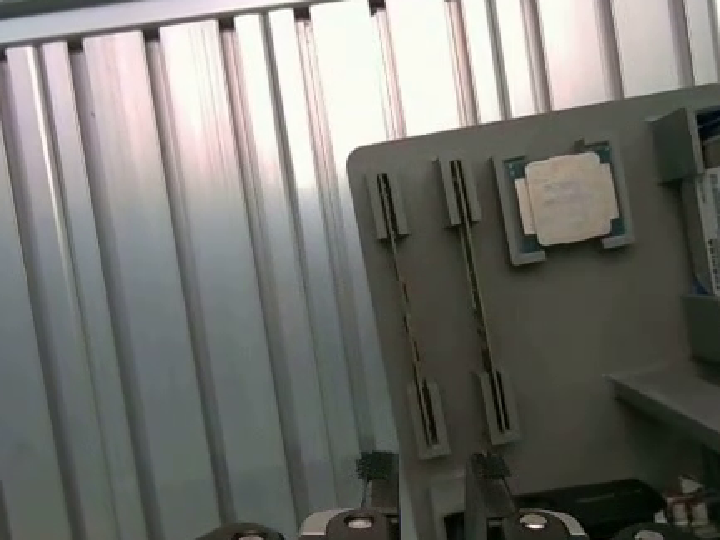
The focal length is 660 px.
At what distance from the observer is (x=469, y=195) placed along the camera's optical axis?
1.034 ft

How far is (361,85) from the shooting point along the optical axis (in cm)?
34.7

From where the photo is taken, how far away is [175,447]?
0.350 metres

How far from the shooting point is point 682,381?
30.9 cm

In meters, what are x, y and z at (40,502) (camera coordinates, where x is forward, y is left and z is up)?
(0.352, 0.168, -0.123)

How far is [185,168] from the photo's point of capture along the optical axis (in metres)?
0.350

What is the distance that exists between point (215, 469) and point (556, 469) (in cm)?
17.9

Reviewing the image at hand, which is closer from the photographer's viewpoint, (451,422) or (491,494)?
(491,494)

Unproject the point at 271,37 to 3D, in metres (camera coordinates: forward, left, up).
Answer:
(0.348, 0.046, 0.123)

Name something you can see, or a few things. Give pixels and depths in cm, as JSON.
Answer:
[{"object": "square silver processor", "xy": [566, 195], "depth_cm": 32.3}, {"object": "holder", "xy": [582, 351], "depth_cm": 33.6}]

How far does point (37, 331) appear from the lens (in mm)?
352

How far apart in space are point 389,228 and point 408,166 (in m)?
0.043

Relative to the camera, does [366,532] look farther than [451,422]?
No

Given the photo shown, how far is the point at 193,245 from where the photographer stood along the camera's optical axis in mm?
349

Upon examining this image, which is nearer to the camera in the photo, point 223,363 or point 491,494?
point 491,494

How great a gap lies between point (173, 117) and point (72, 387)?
0.500 ft

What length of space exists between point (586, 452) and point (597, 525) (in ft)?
0.229

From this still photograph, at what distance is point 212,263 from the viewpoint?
1.145 feet
